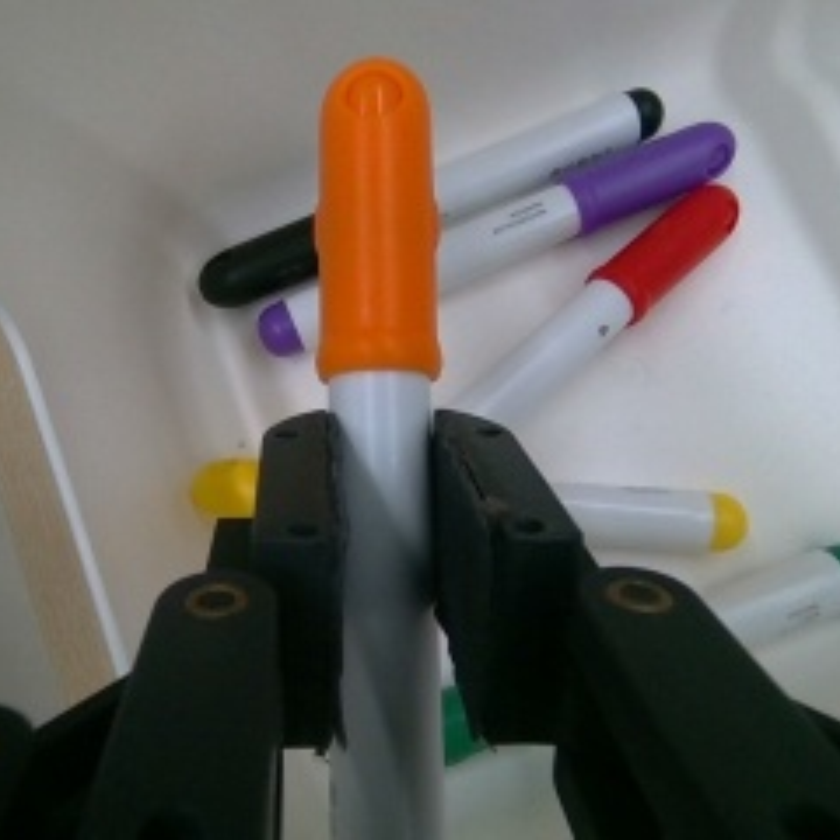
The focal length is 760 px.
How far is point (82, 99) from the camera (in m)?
0.152
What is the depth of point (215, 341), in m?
0.211
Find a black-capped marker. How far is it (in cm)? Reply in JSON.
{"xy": [253, 267], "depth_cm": 20.1}
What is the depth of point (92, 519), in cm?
13.0
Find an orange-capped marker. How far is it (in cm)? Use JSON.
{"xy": [379, 225], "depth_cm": 10.2}
